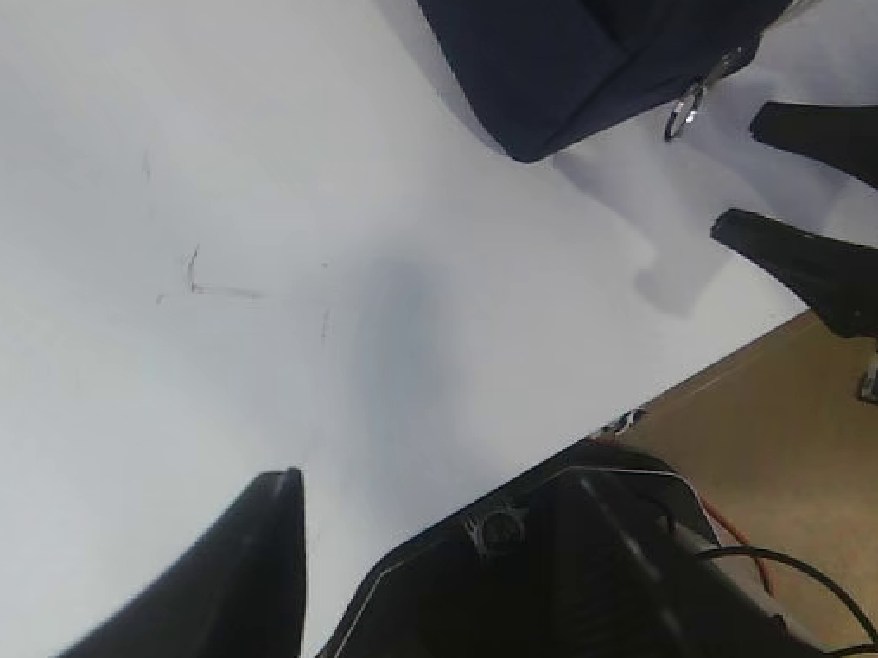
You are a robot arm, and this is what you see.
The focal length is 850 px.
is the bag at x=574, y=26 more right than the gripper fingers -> Yes
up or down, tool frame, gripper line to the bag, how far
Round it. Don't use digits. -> Six centimetres up
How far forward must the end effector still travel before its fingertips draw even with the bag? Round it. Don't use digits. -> Twenty-five centimetres
